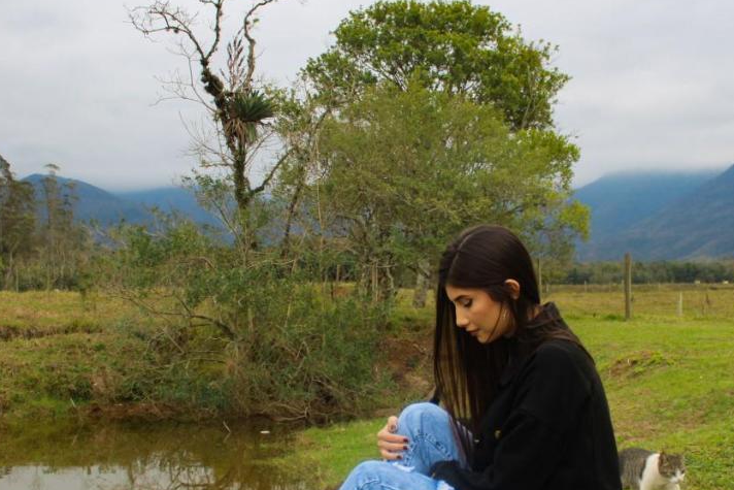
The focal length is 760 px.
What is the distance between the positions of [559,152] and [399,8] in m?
7.41

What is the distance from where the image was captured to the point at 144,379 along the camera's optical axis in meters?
16.1

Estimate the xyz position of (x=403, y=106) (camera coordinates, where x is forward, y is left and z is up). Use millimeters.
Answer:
(19603, -967, 3489)

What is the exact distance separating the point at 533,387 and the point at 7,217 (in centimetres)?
4771

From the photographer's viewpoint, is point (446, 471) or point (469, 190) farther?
point (469, 190)

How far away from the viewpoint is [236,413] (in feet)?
51.9

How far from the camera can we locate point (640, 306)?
28.6m

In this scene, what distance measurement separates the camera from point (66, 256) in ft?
127

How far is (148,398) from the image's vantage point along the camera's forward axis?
16295mm

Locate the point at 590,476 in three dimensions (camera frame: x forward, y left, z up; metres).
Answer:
(2.92, -0.90, -0.93)

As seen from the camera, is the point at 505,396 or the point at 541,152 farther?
the point at 541,152

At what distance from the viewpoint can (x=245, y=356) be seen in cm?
1552

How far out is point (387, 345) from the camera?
18675mm

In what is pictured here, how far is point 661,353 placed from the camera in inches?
555

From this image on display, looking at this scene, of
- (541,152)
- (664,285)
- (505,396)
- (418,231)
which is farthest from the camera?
(664,285)

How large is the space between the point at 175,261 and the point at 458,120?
8919 millimetres

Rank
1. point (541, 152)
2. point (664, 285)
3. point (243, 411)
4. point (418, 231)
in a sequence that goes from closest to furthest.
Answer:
point (243, 411) < point (418, 231) < point (541, 152) < point (664, 285)

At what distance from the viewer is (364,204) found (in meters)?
18.7

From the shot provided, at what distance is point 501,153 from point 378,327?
6.31 metres

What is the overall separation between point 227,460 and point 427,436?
10.0 m

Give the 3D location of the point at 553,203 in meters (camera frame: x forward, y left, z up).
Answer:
(22.76, -5.66, 1.24)

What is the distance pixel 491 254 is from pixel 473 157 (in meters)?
17.3

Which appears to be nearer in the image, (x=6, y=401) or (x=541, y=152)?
(x=6, y=401)
